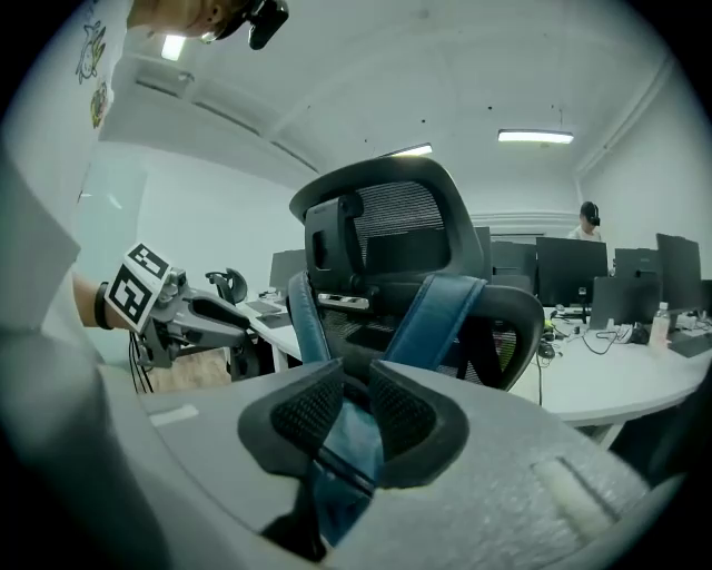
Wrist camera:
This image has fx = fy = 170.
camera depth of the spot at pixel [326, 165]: 3.05 m
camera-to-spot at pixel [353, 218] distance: 0.22 m
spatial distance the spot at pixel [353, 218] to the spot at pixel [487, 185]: 3.33 m
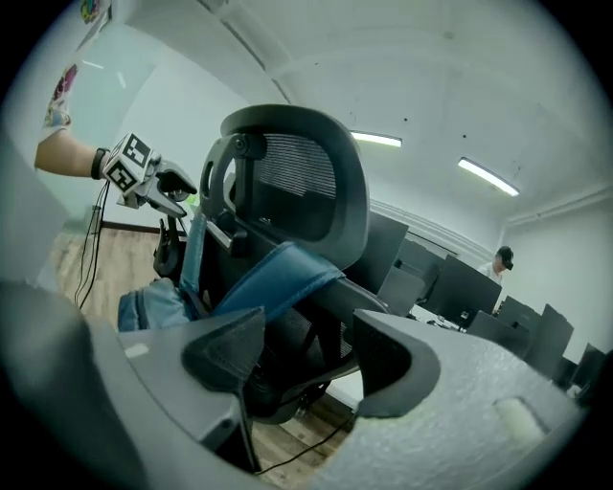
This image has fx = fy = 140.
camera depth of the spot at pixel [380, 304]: 0.13 m
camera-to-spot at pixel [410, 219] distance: 2.57 m
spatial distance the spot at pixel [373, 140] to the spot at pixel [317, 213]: 2.73 m
